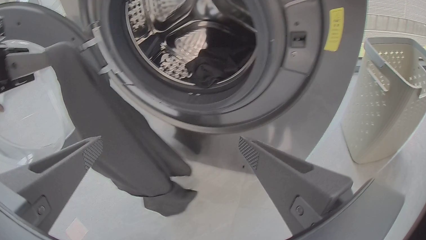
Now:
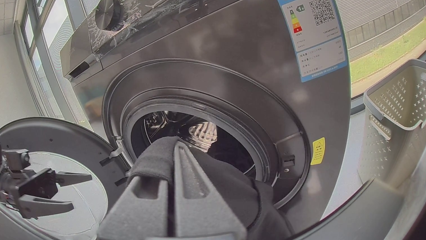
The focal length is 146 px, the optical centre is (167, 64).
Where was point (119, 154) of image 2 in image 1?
[95, 44]
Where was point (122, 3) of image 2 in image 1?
out of view
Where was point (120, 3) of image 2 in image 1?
out of view
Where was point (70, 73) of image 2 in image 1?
out of view
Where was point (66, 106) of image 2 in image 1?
hidden
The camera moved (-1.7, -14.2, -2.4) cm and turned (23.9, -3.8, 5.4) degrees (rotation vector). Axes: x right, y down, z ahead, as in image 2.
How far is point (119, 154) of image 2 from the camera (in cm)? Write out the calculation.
In image 1: (95, 44)
Lens distortion: too large to triangulate
Depth: about 36.1 cm
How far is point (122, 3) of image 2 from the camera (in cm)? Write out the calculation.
In image 1: out of view, so can't triangulate
Depth: about 22.3 cm
